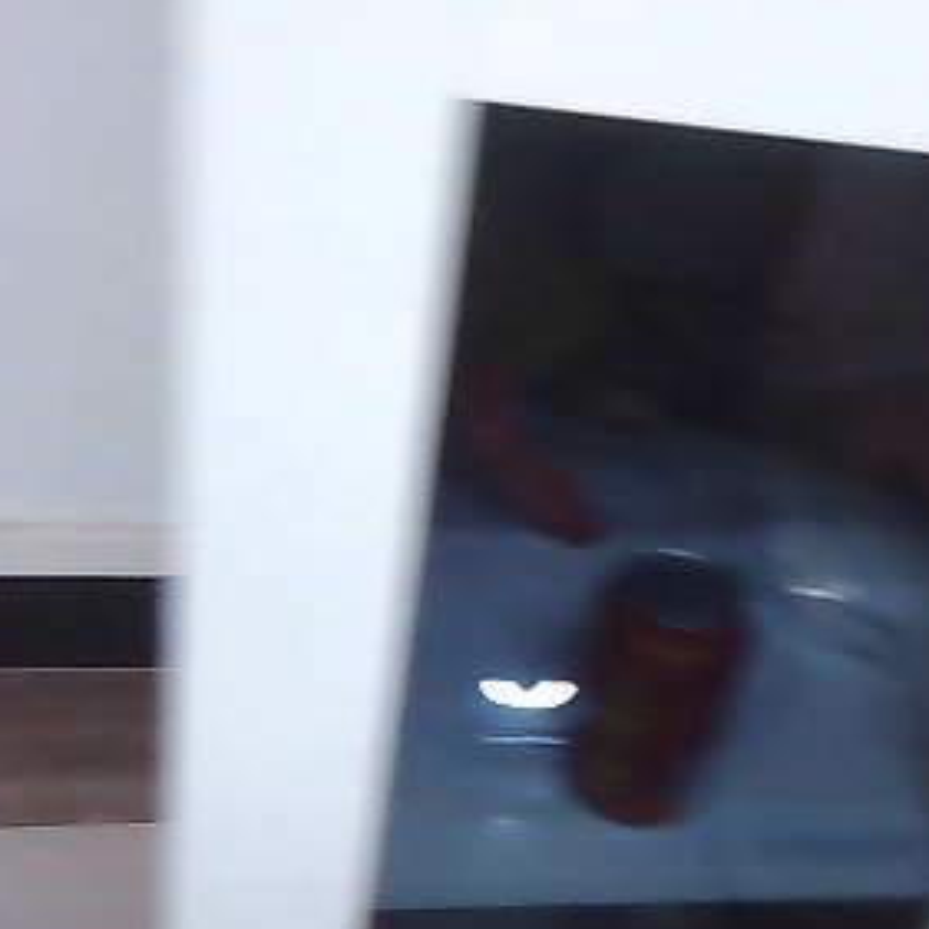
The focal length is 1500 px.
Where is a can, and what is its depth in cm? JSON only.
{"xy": [659, 689], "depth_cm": 60.4}
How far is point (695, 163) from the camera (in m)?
0.463
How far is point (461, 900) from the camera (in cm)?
61.4
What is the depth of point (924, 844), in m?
0.669
